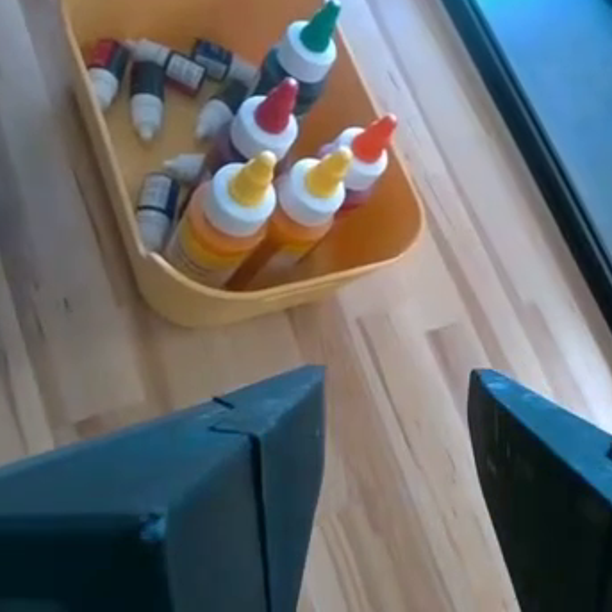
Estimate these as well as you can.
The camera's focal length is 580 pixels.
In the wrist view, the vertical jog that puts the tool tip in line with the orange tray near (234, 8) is 3.7 inches up.
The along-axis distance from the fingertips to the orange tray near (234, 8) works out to 11.5 inches.
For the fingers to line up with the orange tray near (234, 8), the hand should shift 3.2 inches to the left.
